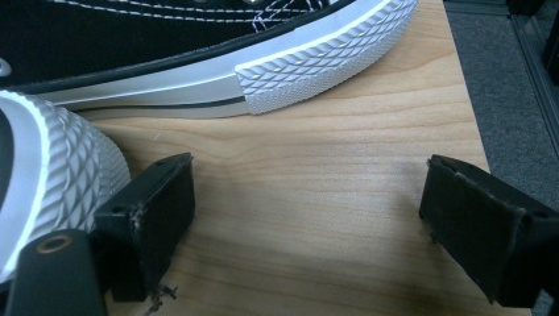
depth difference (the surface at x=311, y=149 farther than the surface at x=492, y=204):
48 mm
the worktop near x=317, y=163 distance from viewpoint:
109 mm
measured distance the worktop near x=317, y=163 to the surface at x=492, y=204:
57 mm
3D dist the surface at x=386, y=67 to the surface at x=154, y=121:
105 mm
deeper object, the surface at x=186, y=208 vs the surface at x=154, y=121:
the surface at x=154, y=121
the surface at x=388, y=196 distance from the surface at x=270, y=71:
61 mm
